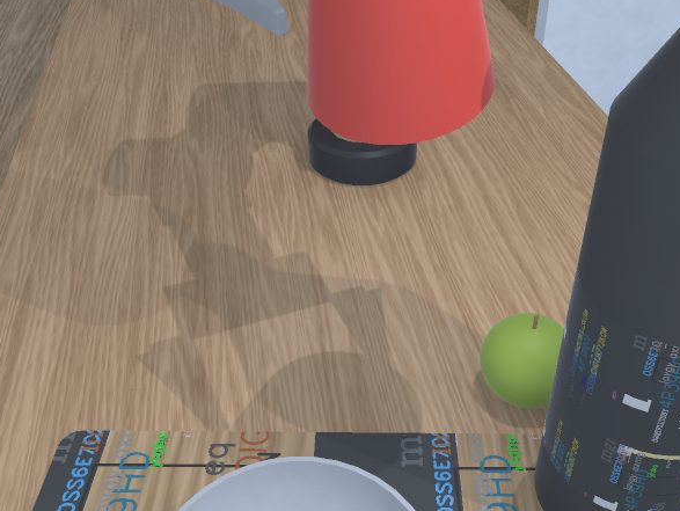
Q1. Does the camera see the spot at pixel (480, 43) at a greater distance than the spot at pixel (297, 502)? True or false?
A1. false

Q2. Camera distance of the spot at pixel (245, 509)? Roughly is fine. Tell me briefly.
A2. Depth: 407 mm.

Q3. How much distance separates the camera from the spot at pixel (424, 114)? Roughly is fine. Tell me briefly.
A3. It's 322 mm away.

Q4. I wonder if the spot at pixel (110, 176) is further away from the camera than the spot at pixel (184, 473). True or false?
A4. true

Q5. Tell me how far into the scene the spot at pixel (578, 22) sits, measured from the camera. Roughly is fine. Tell me briefly.
A5. Estimated at 1914 mm.

Q6. How much is the distance from the spot at pixel (184, 473) to the spot at pixel (297, 502)? Roughly is fine. Tell me briefly.
A6. Estimated: 79 mm.

